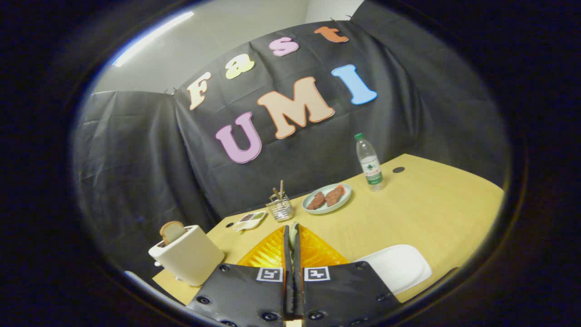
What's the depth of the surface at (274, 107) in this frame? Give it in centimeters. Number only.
83.0
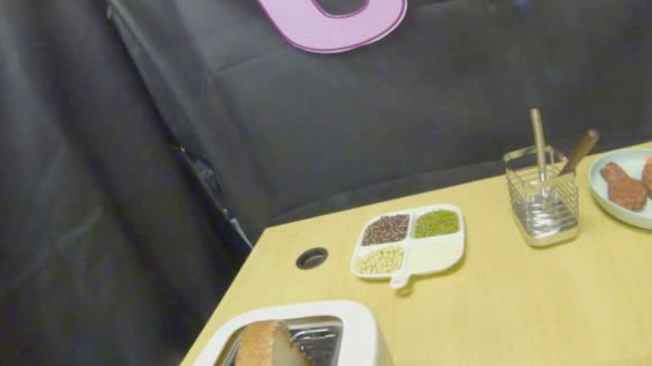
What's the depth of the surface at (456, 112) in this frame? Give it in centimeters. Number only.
74.2
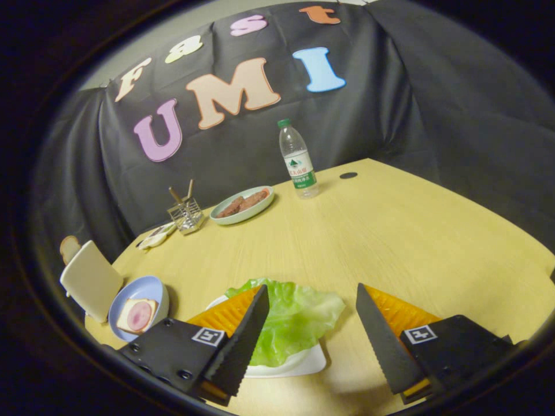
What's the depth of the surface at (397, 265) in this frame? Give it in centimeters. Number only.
18.6
